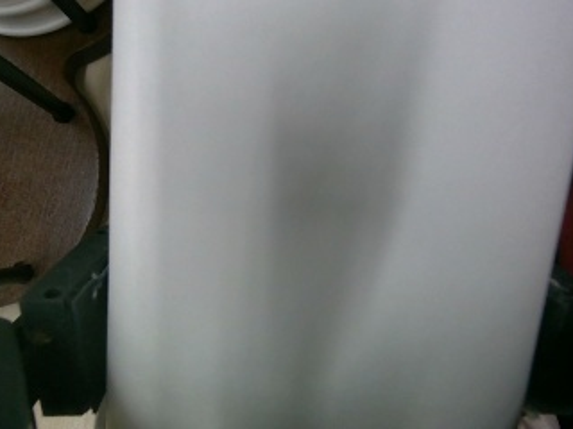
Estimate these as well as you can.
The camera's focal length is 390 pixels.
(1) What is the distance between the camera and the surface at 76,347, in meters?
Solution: The estimated depth of the surface at 76,347 from the camera is 0.059 m.
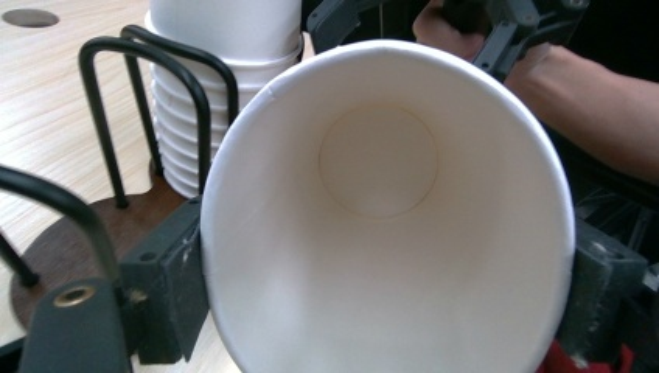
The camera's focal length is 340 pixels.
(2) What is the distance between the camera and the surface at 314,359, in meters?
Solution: The estimated depth of the surface at 314,359 from the camera is 0.087 m.
